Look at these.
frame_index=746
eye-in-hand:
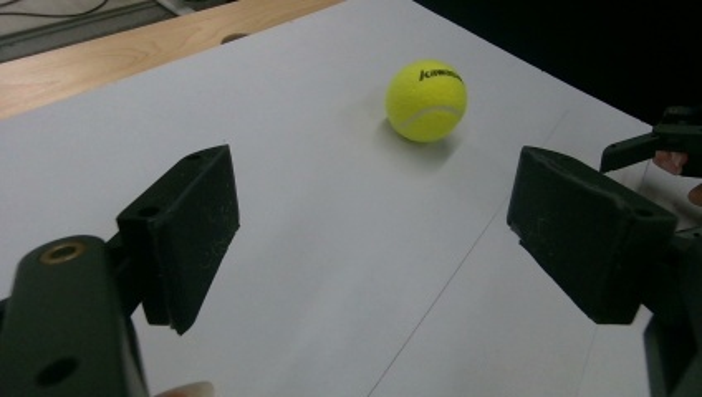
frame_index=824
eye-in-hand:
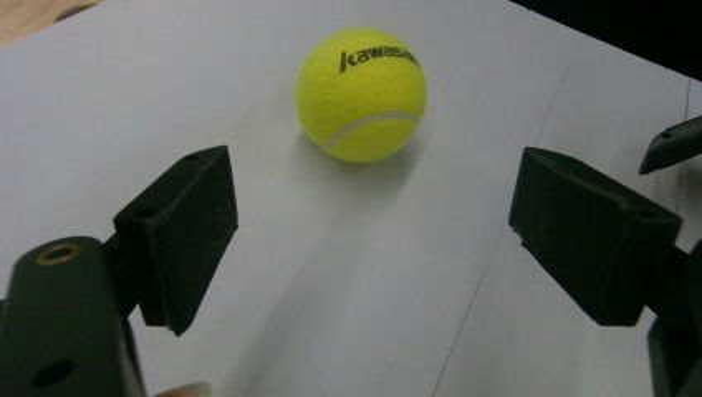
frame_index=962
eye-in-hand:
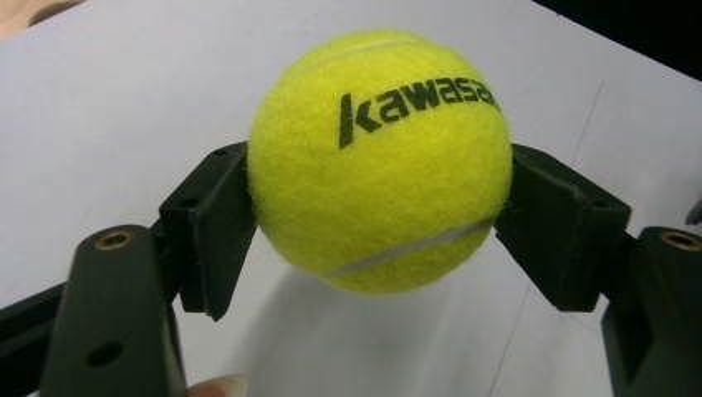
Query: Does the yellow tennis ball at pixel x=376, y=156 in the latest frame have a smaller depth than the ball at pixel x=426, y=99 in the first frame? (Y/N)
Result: Y.
